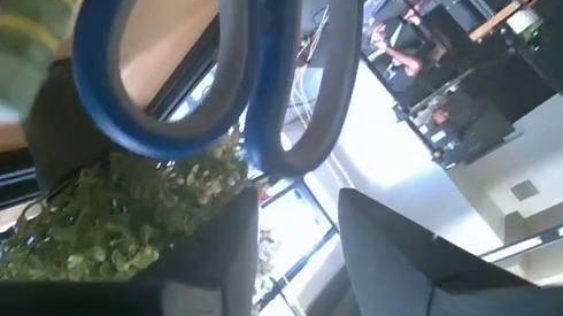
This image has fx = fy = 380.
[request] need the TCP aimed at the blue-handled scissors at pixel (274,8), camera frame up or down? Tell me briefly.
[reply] In the picture, up.
